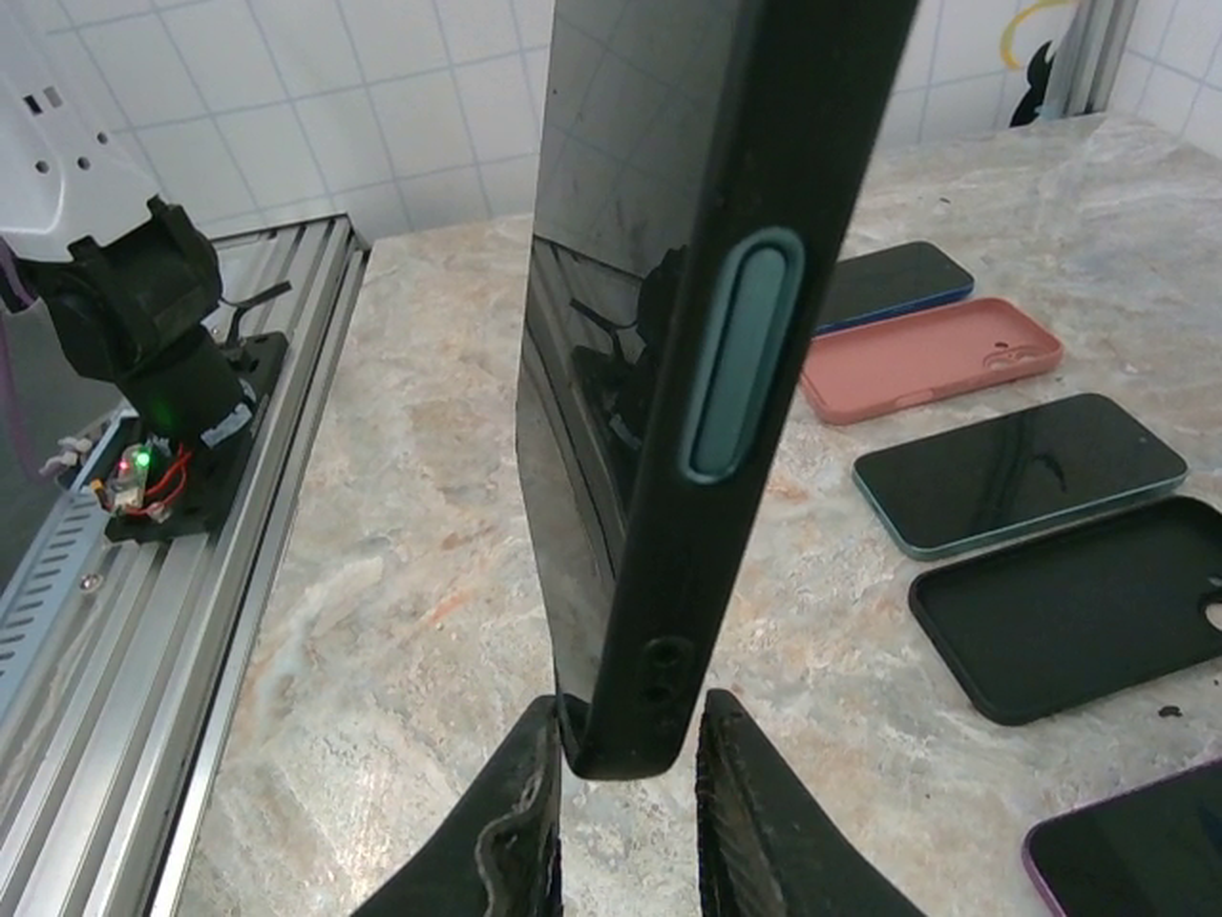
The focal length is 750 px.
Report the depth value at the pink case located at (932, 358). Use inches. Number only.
18
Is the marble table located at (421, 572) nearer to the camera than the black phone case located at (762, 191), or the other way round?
black phone case
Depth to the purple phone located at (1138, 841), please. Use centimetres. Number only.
25
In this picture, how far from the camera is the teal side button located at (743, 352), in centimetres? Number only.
5
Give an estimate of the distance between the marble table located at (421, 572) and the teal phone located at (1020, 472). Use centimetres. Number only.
31
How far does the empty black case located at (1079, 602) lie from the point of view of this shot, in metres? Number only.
0.32
